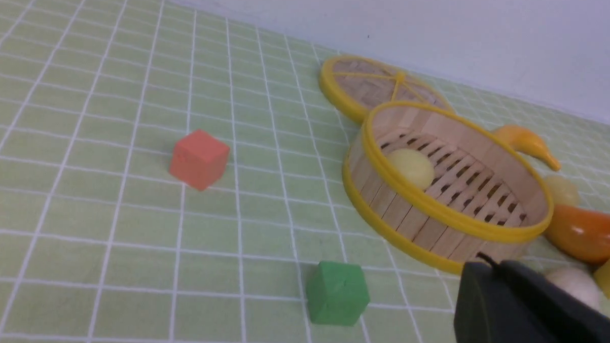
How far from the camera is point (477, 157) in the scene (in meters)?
0.59

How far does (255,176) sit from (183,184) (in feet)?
0.24

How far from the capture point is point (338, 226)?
1.451 ft

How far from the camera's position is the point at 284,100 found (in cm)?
60.4

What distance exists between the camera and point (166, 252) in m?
0.35

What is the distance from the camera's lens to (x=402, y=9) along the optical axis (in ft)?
2.63

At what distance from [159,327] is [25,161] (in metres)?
0.18

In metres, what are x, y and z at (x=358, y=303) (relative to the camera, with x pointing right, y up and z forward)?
(0.040, -0.097, 0.334)

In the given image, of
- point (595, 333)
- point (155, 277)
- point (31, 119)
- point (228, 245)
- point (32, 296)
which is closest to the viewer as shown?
point (595, 333)

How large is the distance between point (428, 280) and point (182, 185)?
0.24 meters

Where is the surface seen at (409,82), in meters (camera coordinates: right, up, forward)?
(0.165, 0.139, 0.722)

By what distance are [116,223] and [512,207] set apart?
0.43 meters

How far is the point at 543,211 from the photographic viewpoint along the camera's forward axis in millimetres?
488

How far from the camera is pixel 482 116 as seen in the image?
816 millimetres

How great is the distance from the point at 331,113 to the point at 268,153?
6.20 inches

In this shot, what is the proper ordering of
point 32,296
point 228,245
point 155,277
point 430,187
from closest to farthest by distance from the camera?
1. point 32,296
2. point 155,277
3. point 228,245
4. point 430,187

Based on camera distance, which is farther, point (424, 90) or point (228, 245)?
point (424, 90)

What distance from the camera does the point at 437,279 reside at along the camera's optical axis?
0.43 meters

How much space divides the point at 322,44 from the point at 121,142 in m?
0.47

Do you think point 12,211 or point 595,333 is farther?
point 12,211

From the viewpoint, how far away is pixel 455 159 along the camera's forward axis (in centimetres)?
57.8

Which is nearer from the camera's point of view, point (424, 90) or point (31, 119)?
point (31, 119)

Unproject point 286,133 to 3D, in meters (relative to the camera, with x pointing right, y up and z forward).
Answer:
(-0.022, 0.045, 0.544)
